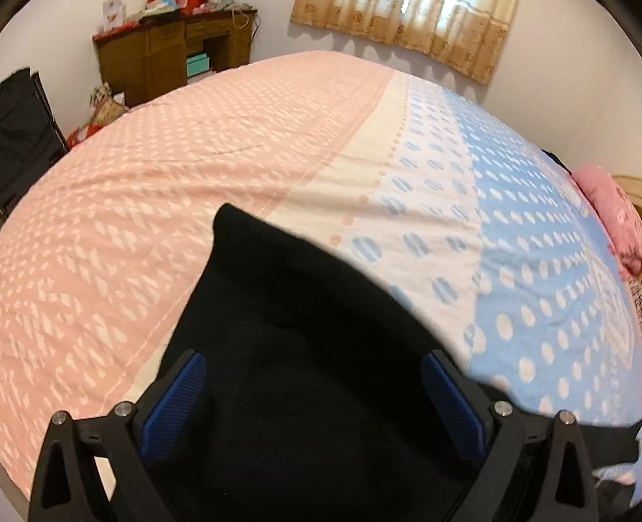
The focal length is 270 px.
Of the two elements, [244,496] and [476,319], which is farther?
[476,319]

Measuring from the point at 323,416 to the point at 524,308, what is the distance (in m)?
0.274

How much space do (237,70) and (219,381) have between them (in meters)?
0.710

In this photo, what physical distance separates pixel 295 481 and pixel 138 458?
10.8 centimetres

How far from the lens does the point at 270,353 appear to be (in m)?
0.159

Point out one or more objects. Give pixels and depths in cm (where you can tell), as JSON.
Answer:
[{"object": "pale headboard", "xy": [640, 195]}, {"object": "flat sheet", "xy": [146, 198], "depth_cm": 21.3}]

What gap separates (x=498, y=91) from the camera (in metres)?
1.352

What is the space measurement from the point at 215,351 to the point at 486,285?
0.274 m

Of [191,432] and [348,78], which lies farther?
[348,78]

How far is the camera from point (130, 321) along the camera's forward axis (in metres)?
0.148

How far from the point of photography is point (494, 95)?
1401mm

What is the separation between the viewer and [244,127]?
0.327 metres

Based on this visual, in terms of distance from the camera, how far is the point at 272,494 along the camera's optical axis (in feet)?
0.337

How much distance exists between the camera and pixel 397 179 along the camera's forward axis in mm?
329

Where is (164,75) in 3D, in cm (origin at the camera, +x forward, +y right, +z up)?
(107.5, -90.1, 112.4)

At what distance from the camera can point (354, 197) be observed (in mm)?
283

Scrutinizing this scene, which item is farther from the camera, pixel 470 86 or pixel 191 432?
pixel 470 86

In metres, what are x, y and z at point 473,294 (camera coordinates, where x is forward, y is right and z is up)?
(0.242, 0.160, -0.032)
